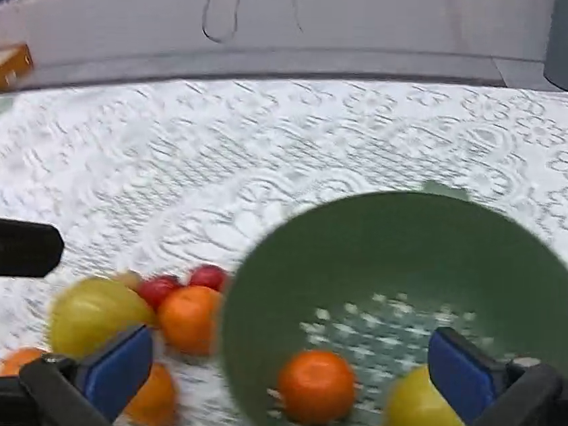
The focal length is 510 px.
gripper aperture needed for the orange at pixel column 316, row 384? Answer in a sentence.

The real width of the orange at pixel column 316, row 384 is roughly 4.3 centimeters.

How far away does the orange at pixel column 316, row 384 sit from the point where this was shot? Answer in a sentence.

The camera sees the orange at pixel column 316, row 384 at a depth of 26.1 centimeters.

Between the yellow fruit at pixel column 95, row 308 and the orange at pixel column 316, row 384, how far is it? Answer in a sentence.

distance from the orange at pixel column 316, row 384 to the yellow fruit at pixel column 95, row 308 is roughly 13.9 centimeters

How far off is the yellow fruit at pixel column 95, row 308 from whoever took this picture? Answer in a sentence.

Along the camera's viewing axis, the yellow fruit at pixel column 95, row 308 is 28.6 centimeters out.

